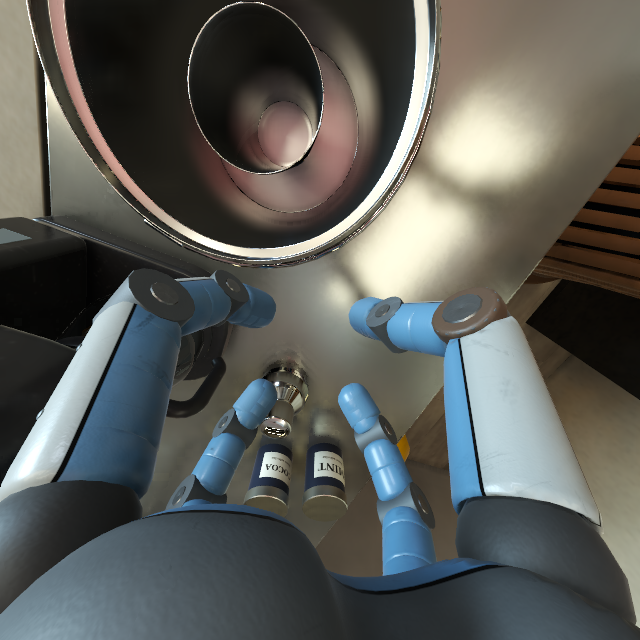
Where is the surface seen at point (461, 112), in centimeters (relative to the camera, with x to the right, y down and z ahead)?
(15.1, -22.1, 28.5)

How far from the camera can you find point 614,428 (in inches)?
48.18

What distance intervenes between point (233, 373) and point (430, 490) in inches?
74.09

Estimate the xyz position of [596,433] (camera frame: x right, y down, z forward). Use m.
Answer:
(1.323, 0.543, 1.278)

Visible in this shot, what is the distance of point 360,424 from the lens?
0.549 feet

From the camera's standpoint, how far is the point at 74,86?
0.459 ft

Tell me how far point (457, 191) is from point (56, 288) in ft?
1.53

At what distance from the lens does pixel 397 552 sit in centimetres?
11.3

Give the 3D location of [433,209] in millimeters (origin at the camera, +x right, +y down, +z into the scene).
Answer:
(139, -135, 328)

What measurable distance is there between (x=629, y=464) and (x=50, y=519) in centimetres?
184.5

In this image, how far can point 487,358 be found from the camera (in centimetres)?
6.8

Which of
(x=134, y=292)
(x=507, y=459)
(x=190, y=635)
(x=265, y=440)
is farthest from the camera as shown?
(x=265, y=440)

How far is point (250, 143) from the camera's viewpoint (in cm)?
26.5

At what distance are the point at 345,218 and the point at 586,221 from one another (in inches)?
36.96

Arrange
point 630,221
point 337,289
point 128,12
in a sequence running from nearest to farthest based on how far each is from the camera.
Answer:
point 128,12
point 337,289
point 630,221

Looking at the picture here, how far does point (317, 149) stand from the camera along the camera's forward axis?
0.976ft

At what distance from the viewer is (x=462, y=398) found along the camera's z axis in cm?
6.5

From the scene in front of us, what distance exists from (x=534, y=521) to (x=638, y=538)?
1.78 m

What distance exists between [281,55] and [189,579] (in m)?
0.28

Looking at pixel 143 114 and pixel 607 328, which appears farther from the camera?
pixel 607 328

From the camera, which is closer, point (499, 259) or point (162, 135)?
point (162, 135)

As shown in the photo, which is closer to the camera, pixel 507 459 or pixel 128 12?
pixel 507 459

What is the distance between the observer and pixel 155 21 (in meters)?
0.17
